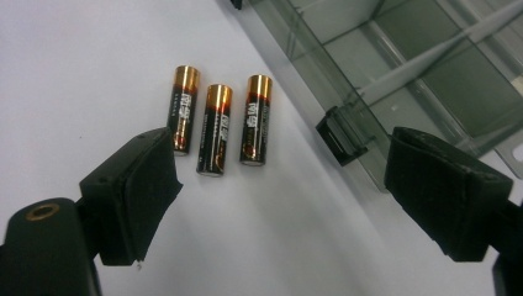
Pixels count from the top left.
Am I right that the shiny metallic battery at <253, 152> is wider than 2.7 cm?
1) No 2) Yes
1
